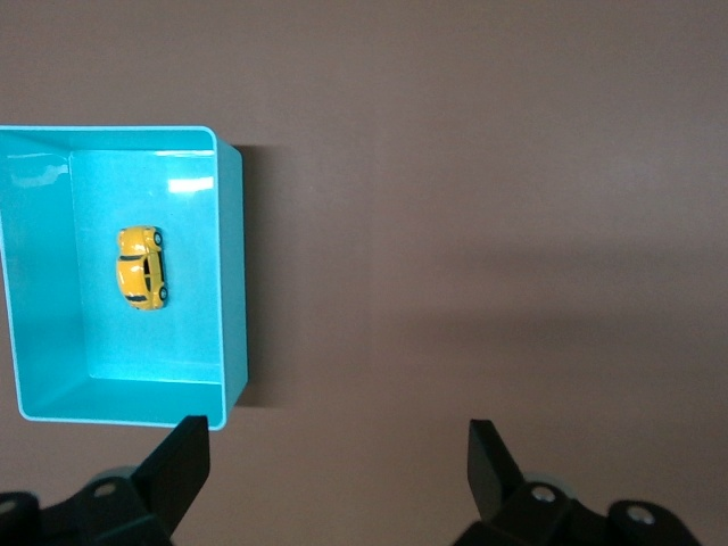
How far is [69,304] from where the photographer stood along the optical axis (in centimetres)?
56.0

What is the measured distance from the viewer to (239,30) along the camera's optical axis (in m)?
0.52

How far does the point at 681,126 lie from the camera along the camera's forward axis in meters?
0.50

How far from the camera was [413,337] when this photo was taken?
0.55m

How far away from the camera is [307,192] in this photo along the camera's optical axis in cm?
53.8

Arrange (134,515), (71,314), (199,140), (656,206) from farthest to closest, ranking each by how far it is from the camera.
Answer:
1. (71,314)
2. (656,206)
3. (199,140)
4. (134,515)

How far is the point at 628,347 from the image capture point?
53.9 centimetres

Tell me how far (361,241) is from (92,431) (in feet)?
1.48

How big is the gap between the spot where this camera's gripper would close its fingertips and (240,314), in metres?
0.39

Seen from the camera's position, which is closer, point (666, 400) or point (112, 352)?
point (666, 400)

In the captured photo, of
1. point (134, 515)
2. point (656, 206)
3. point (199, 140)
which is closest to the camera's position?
point (134, 515)

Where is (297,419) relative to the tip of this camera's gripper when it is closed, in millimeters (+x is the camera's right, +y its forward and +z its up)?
(-82, 413, -123)

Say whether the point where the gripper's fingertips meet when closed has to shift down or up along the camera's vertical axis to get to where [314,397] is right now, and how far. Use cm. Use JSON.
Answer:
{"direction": "down", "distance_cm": 9.3}

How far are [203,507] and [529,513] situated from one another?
2.061 ft

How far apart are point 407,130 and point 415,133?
0.034 feet

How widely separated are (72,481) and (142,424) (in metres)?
0.24

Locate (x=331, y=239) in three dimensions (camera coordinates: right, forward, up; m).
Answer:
(-0.044, 0.544, 0.047)

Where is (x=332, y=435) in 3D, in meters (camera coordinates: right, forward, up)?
(-0.046, 0.577, -0.206)

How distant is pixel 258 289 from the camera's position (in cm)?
55.8

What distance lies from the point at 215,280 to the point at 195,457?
450 millimetres

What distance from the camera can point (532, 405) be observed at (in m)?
0.56

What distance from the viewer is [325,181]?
1.756ft

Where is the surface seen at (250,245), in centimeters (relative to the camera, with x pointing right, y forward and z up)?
(-14.6, 55.1, 4.1)

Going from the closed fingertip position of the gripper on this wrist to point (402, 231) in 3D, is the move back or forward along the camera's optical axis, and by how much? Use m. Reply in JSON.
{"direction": "forward", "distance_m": 0.373}

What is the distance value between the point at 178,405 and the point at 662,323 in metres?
0.59

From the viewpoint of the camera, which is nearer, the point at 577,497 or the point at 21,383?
the point at 21,383

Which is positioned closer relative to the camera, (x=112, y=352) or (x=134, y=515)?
(x=134, y=515)
